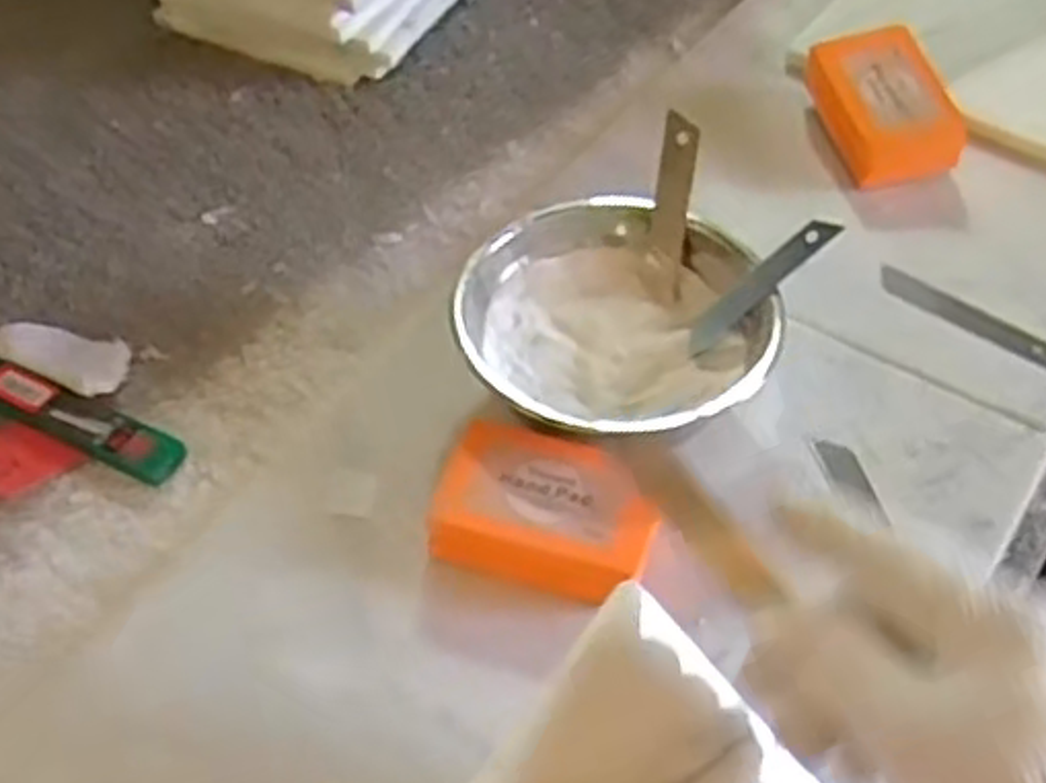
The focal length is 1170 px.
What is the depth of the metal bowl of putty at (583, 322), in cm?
56.0
